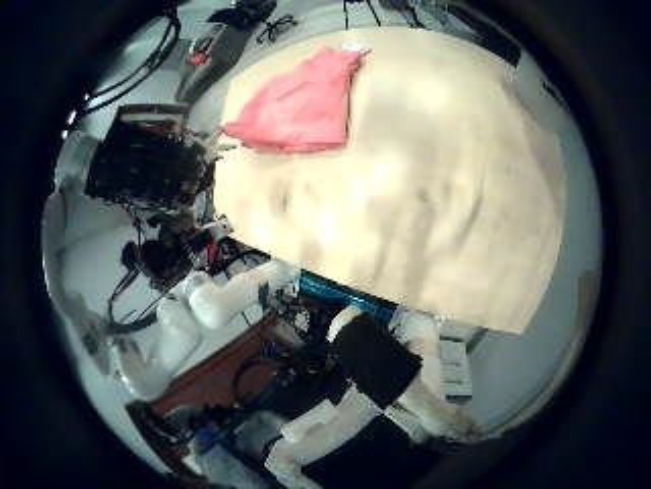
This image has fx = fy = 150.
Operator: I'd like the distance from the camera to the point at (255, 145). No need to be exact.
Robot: ~14 inches
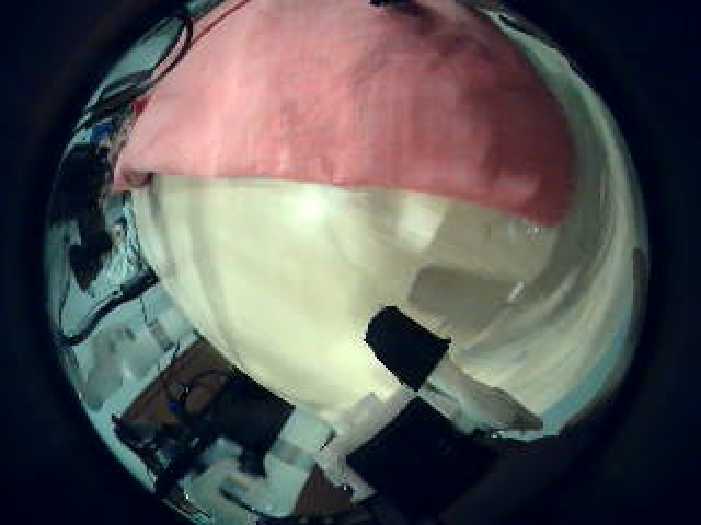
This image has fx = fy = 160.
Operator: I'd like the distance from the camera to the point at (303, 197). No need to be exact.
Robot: ~3 inches
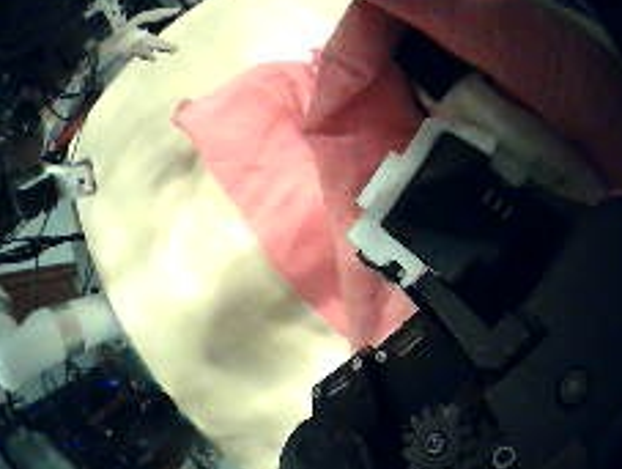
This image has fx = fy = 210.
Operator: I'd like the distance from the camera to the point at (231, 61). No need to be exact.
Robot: ~9 inches
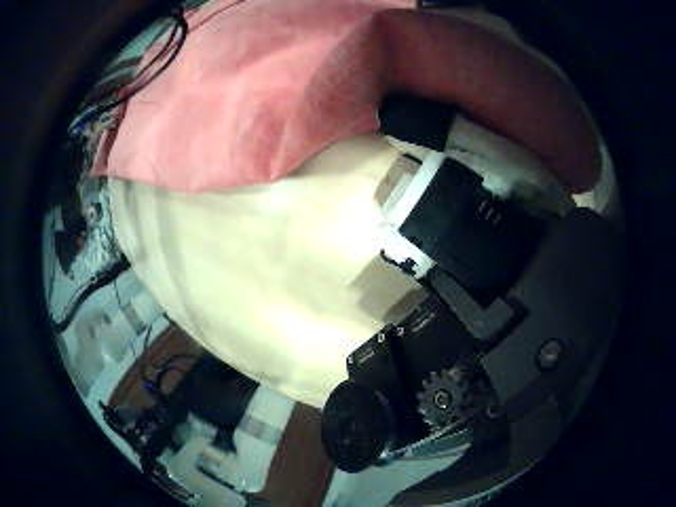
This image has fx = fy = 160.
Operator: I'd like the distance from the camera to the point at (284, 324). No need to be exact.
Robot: ~5 inches
